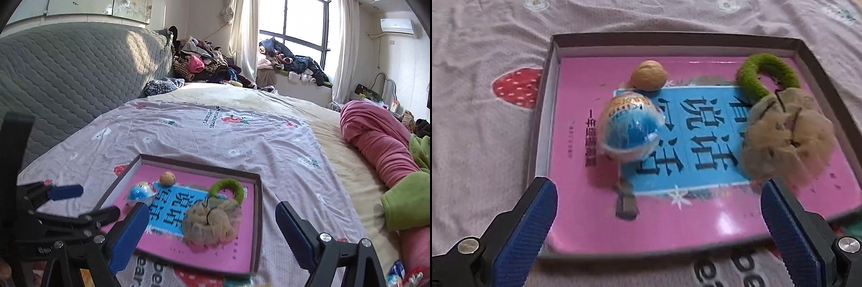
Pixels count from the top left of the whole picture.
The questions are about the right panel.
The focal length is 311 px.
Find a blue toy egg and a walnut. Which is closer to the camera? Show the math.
Blue toy egg: pixel (630, 129), depth: about 21.7 cm
Walnut: pixel (648, 76), depth: about 29.8 cm
Depths: 21.7 < 29.8
Closer to the camera: blue toy egg
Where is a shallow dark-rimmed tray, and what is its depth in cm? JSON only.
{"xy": [677, 42], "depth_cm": 34.6}
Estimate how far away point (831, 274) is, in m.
0.063
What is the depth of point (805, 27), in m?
0.428
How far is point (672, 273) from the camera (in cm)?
20.0
